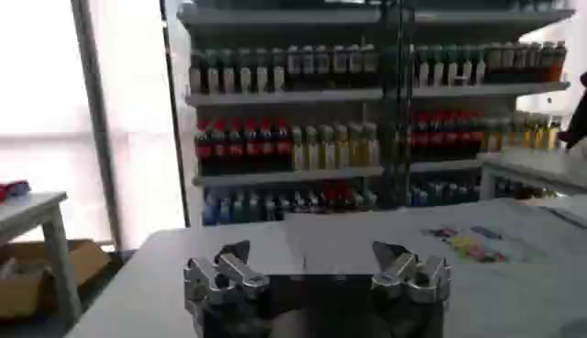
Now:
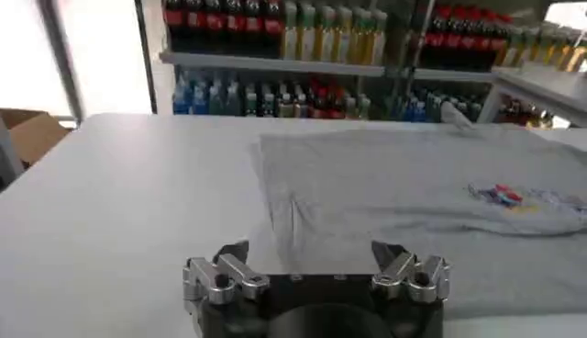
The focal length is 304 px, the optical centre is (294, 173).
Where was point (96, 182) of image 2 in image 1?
[162, 280]
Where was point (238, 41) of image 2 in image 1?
[257, 162]
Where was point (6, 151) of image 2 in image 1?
[67, 275]
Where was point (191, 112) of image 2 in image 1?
[218, 224]
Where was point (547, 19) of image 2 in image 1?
[517, 109]
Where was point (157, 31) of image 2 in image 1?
[191, 163]
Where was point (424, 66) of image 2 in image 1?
[417, 161]
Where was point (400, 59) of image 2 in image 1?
[394, 158]
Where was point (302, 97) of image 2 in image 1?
[315, 201]
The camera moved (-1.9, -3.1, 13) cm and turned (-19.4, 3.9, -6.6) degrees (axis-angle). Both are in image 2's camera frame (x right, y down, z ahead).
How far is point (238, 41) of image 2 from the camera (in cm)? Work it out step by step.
Same point in image 1: (257, 162)
Lens distortion: small
With the camera's turn undone = (257, 162) rotated by (19.4, -3.9, 6.6) degrees = (240, 47)
Shift in y = 47 − 41 = 6 px, too small to triangulate
Depth ≈ 117.2 cm
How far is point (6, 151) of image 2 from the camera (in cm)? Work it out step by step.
Same point in image 1: (67, 275)
Lens distortion: small
With the camera's turn undone = (67, 275) rotated by (19.4, -3.9, 6.6) degrees = (39, 143)
Shift in x = 39 − 6 = 33 px
Pixels from centre = 39 − 294 = -255 px
Depth = (focal length × move right − pixels from centre × move ahead) ÷ shift = (304 × (-1.9) − (-255) × 13) ÷ 33 = (-577.6 − (-3315)) ÷ 33 = 2737.4 ÷ 33 = 83.0 cm
